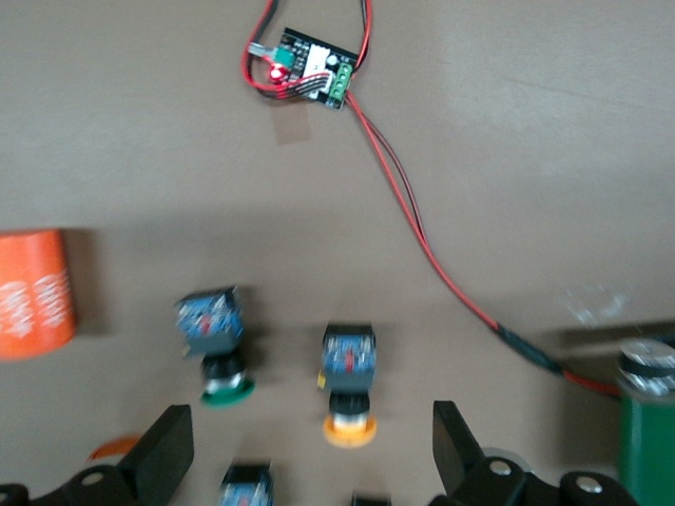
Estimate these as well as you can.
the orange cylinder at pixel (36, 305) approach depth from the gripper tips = 4.1 in
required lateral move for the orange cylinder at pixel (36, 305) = left
